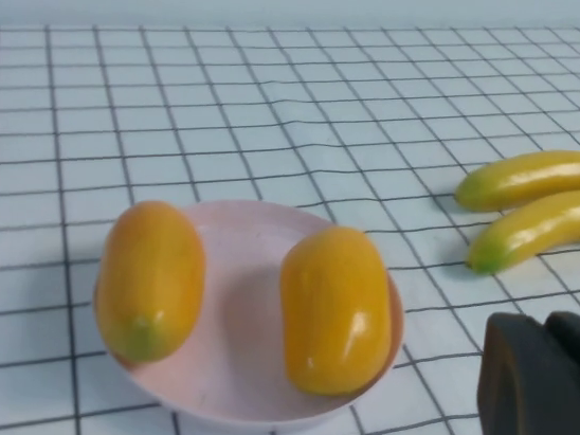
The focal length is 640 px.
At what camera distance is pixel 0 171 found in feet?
1.589

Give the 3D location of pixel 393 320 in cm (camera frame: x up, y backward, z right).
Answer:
(-6.1, -37.6, 6.1)

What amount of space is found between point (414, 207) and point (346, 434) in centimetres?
20.5

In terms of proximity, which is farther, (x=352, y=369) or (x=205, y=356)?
(x=205, y=356)

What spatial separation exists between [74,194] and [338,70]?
0.301 meters

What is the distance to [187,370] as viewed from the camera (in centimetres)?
35.3

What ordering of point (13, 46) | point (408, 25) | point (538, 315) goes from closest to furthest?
point (538, 315) < point (13, 46) < point (408, 25)

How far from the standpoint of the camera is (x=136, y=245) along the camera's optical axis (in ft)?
1.090

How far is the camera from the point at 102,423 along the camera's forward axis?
1.072 feet

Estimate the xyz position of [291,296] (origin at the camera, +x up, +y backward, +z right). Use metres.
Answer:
(-0.043, -0.348, 0.001)

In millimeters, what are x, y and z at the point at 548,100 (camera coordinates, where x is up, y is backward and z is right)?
(114, -626, 251)

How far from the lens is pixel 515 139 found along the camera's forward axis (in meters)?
0.567

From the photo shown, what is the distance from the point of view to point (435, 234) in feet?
1.520

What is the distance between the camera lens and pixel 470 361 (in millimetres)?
375

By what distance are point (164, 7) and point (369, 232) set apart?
0.389 m

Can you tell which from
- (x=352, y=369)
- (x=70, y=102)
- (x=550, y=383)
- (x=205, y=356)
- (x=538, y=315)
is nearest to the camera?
(x=550, y=383)

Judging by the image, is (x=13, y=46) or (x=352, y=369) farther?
(x=13, y=46)

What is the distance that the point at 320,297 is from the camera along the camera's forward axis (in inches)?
13.18

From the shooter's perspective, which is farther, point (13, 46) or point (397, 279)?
point (13, 46)

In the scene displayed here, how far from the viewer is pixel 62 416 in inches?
12.94

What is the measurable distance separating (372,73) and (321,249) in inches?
13.42

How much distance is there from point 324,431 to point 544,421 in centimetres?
27.3

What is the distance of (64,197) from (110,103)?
137mm
